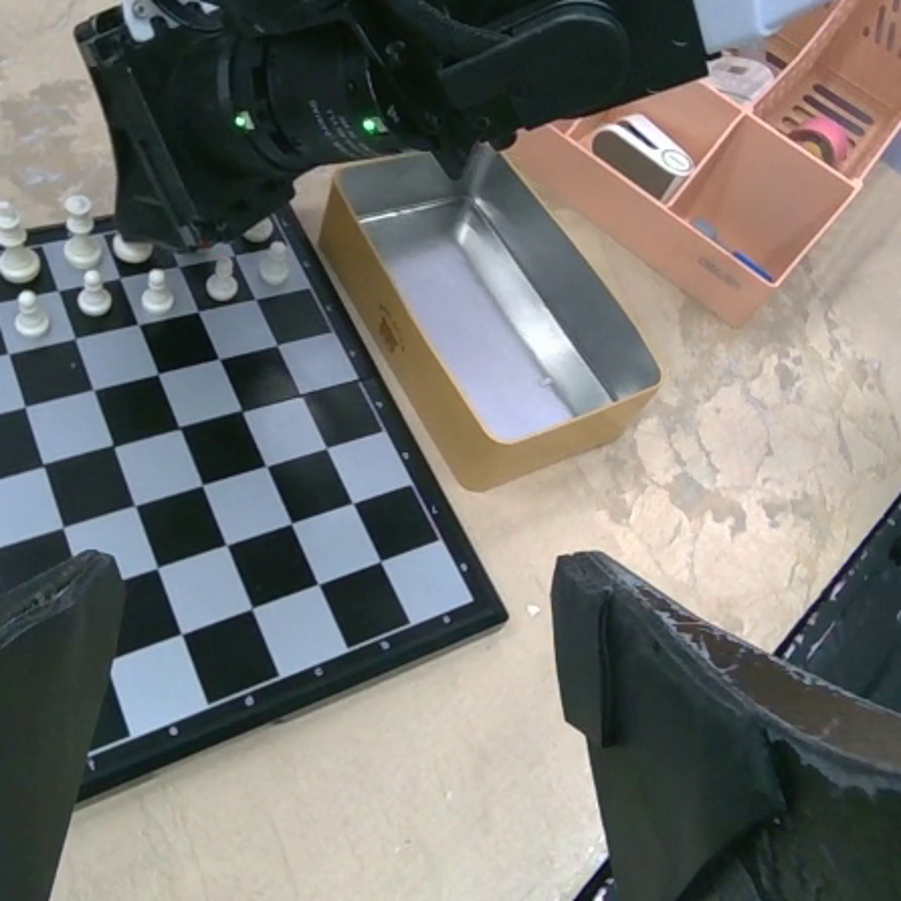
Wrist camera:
(1) Is the gripper more to the left than the board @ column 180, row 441 is?
Solution: No.
(2) What is the remaining forward travel for the fingers to reach the board? Roughly is fine. Reply in plain English.
Solution: 189 millimetres from the fingertips.
